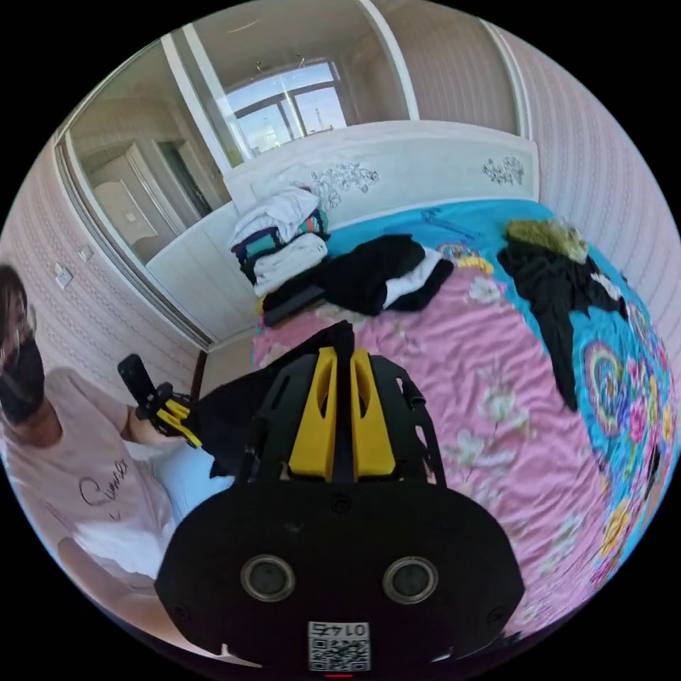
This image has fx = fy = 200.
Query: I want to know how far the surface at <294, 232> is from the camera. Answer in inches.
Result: 23.2 inches
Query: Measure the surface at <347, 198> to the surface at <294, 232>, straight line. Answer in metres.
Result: 0.434 metres
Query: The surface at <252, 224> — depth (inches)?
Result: 22.1 inches
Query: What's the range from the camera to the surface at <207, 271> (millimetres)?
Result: 1115 millimetres
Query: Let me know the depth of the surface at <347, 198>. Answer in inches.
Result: 31.6 inches
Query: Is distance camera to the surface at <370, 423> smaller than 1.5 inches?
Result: no
